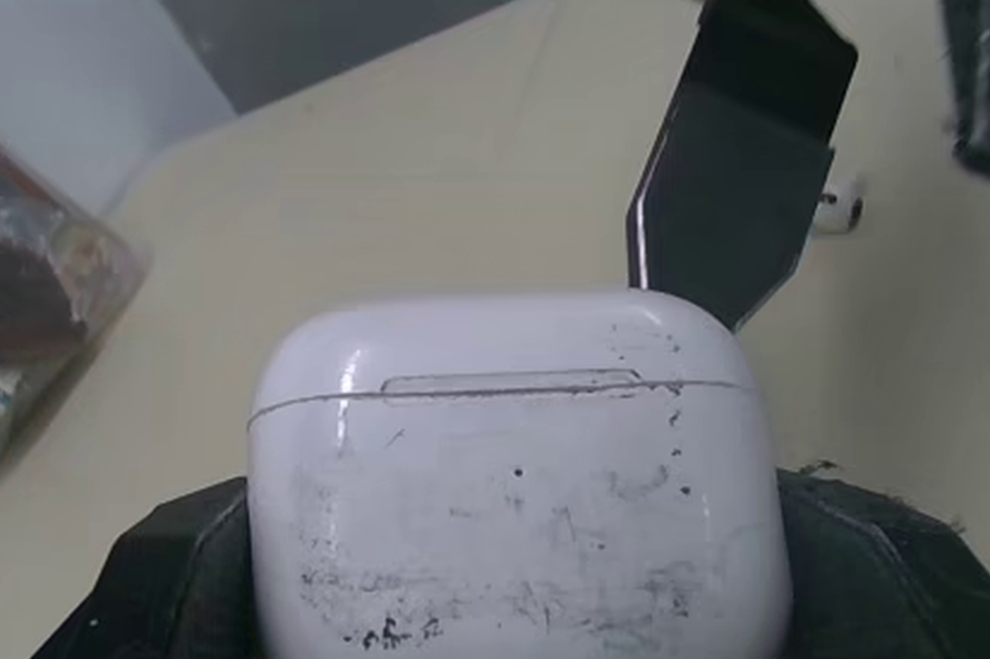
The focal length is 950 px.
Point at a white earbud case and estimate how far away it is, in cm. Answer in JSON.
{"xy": [516, 504], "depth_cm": 8.3}
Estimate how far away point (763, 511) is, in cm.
8.6
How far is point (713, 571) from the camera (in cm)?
8.3
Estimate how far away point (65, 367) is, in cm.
54.8
